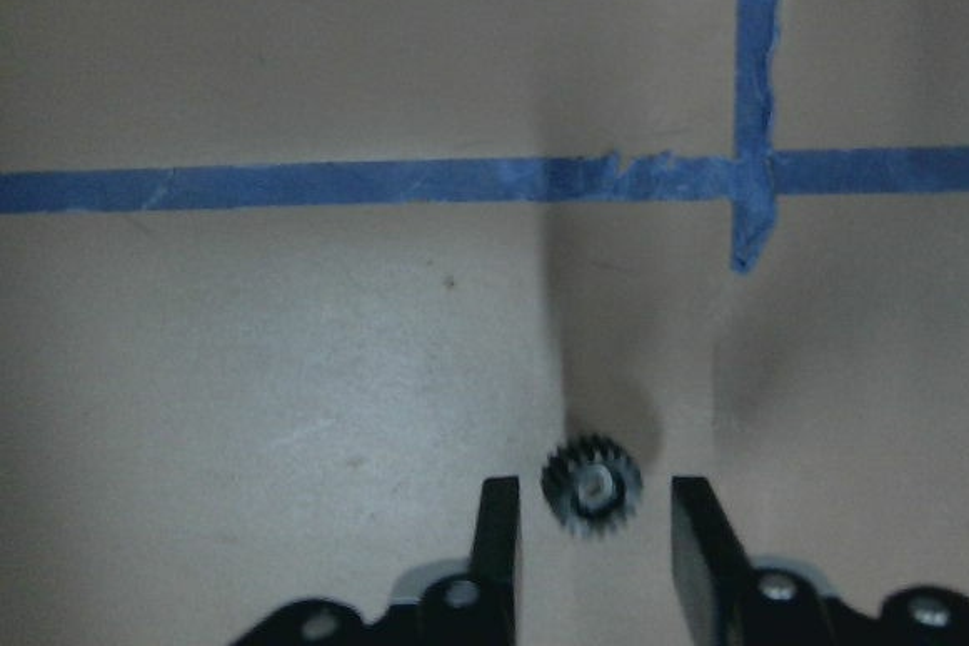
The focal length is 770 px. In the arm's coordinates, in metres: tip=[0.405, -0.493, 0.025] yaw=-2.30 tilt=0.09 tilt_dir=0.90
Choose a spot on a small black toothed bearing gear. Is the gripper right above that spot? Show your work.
Small black toothed bearing gear: at (591, 479)
Where the gripper would land: (597, 487)
Error right in the picture ≈ -0.002 m
Error up in the picture ≈ 0.002 m
Picture right, in the arm's axes = (cos(yaw), sin(yaw)) = (cos(-2.30), sin(-2.30)) = (-0.666, -0.746)
Picture up, in the arm's axes = (-sin(yaw), cos(yaw)) = (0.746, -0.666)
Move = error right * picture right + error up * picture up = -0.002 * (-0.666, -0.746) + 0.002 * (0.746, -0.666) = (0.003, 0.000) m
Target = tip + move = (0.405, -0.493) + (0.003, 0.000) = (0.408, -0.493) m
Distance to move = sqrt(0.003^2 + 0.000^2) = 0.003 m
Lined up (within 0.02 m)? 0.003 < 0.02, so yes
